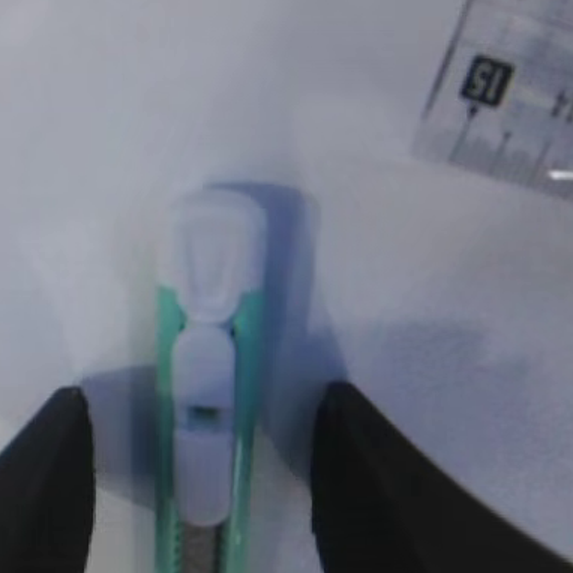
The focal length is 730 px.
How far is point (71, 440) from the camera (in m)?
0.099
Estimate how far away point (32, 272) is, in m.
0.116
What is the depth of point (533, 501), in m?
0.121
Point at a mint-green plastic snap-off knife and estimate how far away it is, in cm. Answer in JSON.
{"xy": [213, 249], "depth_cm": 10.3}
